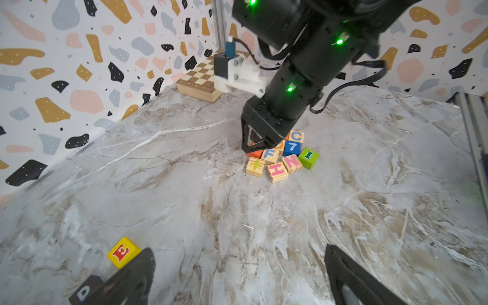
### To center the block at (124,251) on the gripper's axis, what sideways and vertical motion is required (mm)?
left 161 millimetres and down 126 millimetres

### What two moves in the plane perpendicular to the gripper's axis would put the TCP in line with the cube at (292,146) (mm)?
right 102 millimetres and down 47 millimetres

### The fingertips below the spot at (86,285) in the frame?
no

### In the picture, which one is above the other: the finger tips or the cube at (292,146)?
the cube at (292,146)

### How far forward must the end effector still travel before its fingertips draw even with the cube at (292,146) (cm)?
approximately 25.2 centimetres

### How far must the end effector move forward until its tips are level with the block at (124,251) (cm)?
approximately 9.5 centimetres

